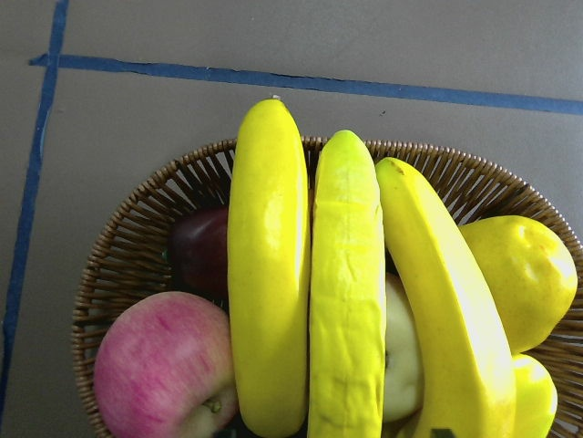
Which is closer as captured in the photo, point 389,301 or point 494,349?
point 494,349

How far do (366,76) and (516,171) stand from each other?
0.127 metres

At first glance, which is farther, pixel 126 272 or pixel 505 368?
pixel 126 272

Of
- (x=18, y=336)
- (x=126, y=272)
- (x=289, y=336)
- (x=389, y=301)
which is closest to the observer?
(x=289, y=336)

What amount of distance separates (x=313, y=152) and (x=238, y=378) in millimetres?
130

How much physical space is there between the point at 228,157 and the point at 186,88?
81 millimetres

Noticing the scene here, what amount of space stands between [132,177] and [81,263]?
0.069 meters

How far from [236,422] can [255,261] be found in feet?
0.331

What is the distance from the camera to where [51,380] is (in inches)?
11.28

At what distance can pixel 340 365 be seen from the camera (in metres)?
0.178

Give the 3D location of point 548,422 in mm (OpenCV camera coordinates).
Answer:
(133, 107, 218)

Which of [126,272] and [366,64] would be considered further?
[366,64]

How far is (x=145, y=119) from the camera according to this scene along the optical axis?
302mm

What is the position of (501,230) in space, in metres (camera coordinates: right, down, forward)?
(0.113, 0.007, 0.227)

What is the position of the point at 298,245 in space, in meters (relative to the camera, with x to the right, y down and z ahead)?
(0.003, 0.012, 0.187)

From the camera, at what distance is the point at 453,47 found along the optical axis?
30.8cm

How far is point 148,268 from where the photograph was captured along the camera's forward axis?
27.3 cm

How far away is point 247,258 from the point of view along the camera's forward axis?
0.614 feet

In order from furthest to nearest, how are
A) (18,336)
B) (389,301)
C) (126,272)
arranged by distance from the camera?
(18,336) > (126,272) > (389,301)

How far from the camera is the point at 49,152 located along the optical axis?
300 millimetres

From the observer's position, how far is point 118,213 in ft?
0.824

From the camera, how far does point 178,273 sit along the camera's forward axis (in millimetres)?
246
